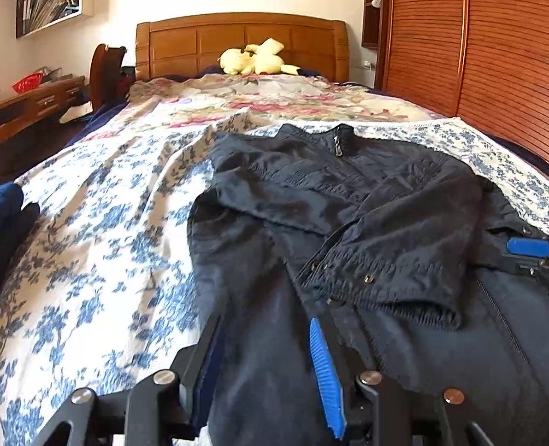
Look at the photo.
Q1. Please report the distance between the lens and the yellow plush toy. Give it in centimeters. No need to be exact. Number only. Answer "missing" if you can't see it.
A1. 152

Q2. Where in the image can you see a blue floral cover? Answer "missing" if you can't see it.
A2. (87,267)

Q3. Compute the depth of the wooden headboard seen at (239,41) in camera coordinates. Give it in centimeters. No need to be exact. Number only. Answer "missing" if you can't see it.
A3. 158

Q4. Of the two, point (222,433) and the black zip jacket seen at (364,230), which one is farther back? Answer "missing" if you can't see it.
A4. black zip jacket seen at (364,230)

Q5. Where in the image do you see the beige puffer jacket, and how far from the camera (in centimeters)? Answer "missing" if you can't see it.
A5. missing

